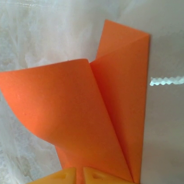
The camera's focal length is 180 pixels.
Prompt: Tell me the distance from the camera to the creased orange paper at 70,112. (Unit: cm) No need to be exact.
Response: 7

Prompt: Does pointing the jaws straight at the creased orange paper at 70,112 require an upward or a downward shift in the gripper camera image?
Response: up

